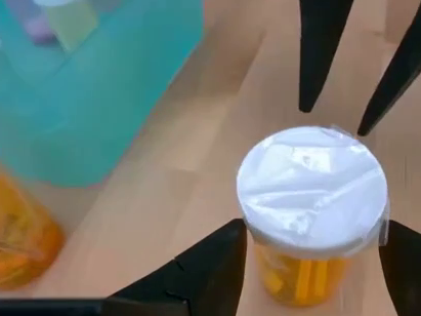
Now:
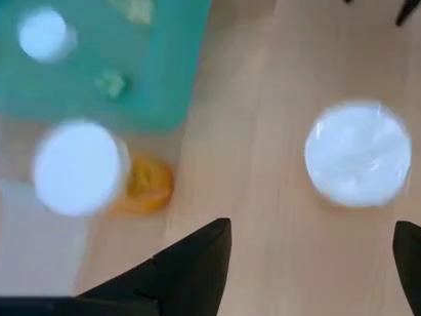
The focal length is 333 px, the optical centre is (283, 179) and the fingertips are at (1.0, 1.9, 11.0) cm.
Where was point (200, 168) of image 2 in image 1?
[105, 235]
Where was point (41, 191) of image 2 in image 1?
out of view
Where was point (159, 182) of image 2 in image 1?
[37, 235]
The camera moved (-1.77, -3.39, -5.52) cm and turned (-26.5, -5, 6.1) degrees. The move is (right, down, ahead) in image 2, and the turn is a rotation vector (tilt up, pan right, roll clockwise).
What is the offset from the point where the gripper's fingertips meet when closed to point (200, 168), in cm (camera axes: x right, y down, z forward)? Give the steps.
Match in image 1: (105, 235)
Lens distortion: small
Corrected for the turn = (105, 235) rotated by (26.5, 5, -6.1) degrees = (137, 96)
Disparity in y = 96 - 168 = -72 px
Pixels from centre = 96 - 179 = -83 px
Depth = (focal length * move down - pixels from centre * move ahead) / disparity = (333 * (-3.39) - (-83) * (-5.52)) / (-72) = (-1128.87 - 458.16) / (-72) = -1587.03 / (-72) = 22.0 cm
Right of the camera = (x - centre x) * depth / focal length = (200 - 283) * 22.0 / 333 = -5.5 cm
Down from the camera = (y - centre y) * depth / focal length = (168 - 179) * 22.0 / 333 = -0.7 cm
From the fingertips = (right, down, depth) - fingertips = (-5.5, -0.7, 22.0) - (1.0, 1.9, 11.0) = (-6.5, -2.6, 11.0) cm
Between the fingers? no
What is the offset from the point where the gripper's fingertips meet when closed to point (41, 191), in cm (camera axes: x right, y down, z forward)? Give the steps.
Match in image 1: out of view, so can't triangulate
Depth by eye ≈ 15.2 cm
Right of the camera ≈ -11.2 cm
Down from the camera ≈ 0.5 cm
From the fingertips = (right, down, depth) - fingertips = (-11.2, 0.5, 15.2) - (1.0, 1.9, 11.0) = (-12.2, -1.4, 4.2) cm
Between the fingers? no
